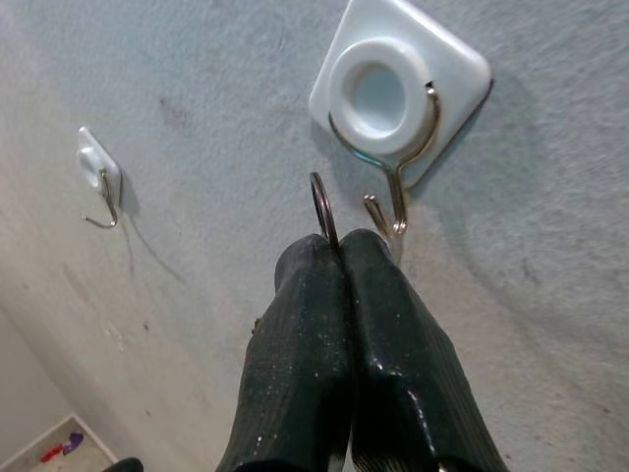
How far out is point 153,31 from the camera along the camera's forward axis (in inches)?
6.19

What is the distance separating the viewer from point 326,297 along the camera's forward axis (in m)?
0.070

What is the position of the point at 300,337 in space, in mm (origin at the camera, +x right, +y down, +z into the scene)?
(-2, 16, 60)

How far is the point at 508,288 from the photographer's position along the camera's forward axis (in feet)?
0.352

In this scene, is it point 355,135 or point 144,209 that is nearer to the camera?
point 355,135

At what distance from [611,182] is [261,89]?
0.331 feet

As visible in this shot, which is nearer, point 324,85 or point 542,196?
point 542,196

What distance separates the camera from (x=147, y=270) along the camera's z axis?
0.945ft

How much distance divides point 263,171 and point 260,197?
1.3 centimetres

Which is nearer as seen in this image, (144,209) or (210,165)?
(210,165)

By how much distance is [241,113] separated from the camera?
14.6 centimetres

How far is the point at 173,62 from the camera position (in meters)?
0.158

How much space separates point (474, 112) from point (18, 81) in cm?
32.4

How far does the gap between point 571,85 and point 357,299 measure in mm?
60

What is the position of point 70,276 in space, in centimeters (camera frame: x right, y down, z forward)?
(-30.6, 5.9, 50.2)

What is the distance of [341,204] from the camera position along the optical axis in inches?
5.13

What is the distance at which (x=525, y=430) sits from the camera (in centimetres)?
12.6
